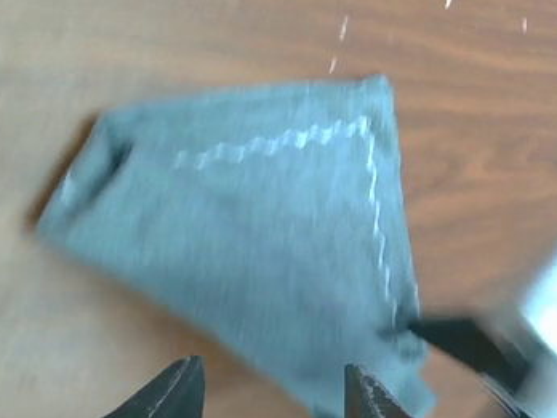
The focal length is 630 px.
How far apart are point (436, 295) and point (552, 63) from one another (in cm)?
21.1

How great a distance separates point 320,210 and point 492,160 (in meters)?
0.166

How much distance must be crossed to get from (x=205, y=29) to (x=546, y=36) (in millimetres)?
297

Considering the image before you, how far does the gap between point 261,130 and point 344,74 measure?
68mm

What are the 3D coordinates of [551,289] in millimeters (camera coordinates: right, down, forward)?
(75, 22, 167)

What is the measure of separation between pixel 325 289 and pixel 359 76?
130 millimetres

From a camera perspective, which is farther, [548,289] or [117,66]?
[117,66]

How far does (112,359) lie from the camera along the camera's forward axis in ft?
1.019

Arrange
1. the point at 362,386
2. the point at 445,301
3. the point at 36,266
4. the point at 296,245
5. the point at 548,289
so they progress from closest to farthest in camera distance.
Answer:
the point at 362,386 → the point at 548,289 → the point at 36,266 → the point at 296,245 → the point at 445,301

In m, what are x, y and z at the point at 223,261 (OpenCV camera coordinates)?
(-0.030, 0.029, 0.341)

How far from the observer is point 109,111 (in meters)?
0.298

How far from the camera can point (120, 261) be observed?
0.306 metres

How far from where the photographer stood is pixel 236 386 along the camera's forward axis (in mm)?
354

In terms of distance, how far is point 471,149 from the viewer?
449 millimetres

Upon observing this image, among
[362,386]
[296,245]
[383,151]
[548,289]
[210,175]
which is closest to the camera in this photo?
[362,386]

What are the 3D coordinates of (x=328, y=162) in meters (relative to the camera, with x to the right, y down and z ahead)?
(0.030, -0.027, 0.372)

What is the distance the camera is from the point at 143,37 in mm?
304

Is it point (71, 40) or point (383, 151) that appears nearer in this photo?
point (71, 40)

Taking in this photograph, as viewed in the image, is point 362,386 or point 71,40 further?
point 71,40

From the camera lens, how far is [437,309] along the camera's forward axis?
0.449m

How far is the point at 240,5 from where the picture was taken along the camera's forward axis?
332mm

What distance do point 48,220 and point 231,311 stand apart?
109mm

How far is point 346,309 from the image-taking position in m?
0.394
